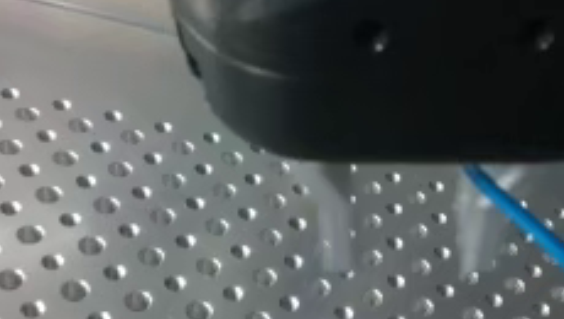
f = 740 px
Operator: Given the point at (133, 226) and the point at (109, 52), return the one farther from the camera.
Robot: point at (109, 52)
Operator: Work out how far the point at (141, 207) is from the camera's viewpoint. Give it in cm. A rough figure will do. Digits only.
Robot: 28
Operator: how far away is the point at (109, 253) from the camera in this shot
Give it in cm. A rough figure will do. Digits only.
Robot: 26
Operator: Measure how far the point at (133, 226) and the point at (109, 52) are from each other. Give it in cm. A rough figure will do. Digits only.
Robot: 10
Operator: Report the depth value at the point at (150, 77). Give it in cm. A rough figure will do. Digits only.
Robot: 34
Operator: Judging from the image, how far is the point at (109, 253) from the point at (246, 185)? Give it in cm. A rough figure will do. Digits only.
Robot: 6
